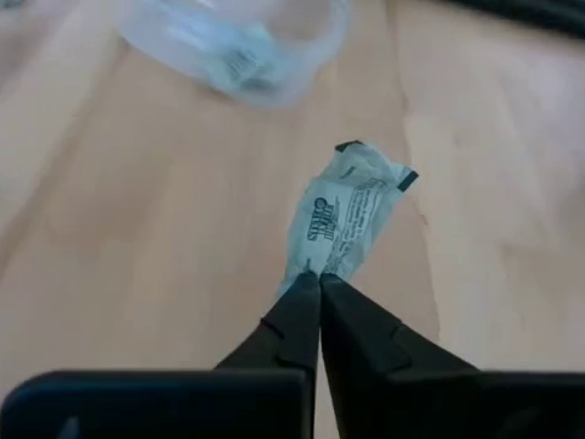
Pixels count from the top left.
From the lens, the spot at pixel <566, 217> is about 26.0 cm away.
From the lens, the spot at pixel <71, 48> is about 23.5 cm away.
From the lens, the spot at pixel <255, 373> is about 3.5 cm away.
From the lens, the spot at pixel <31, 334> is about 13.8 cm away.
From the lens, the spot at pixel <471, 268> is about 21.3 cm away.
